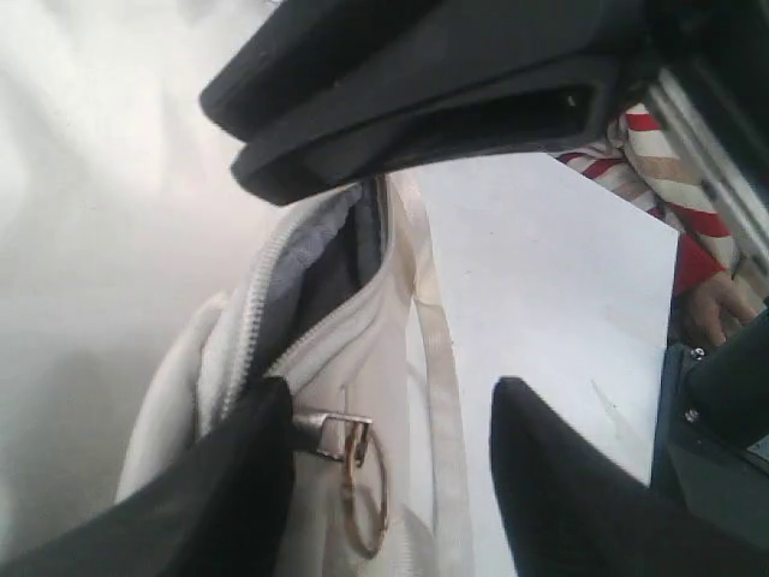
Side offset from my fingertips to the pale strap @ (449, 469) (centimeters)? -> right: 3.7 cm
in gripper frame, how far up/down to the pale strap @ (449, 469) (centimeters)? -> down: 16.0 cm
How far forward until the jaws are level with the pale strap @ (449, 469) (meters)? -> 0.178 m
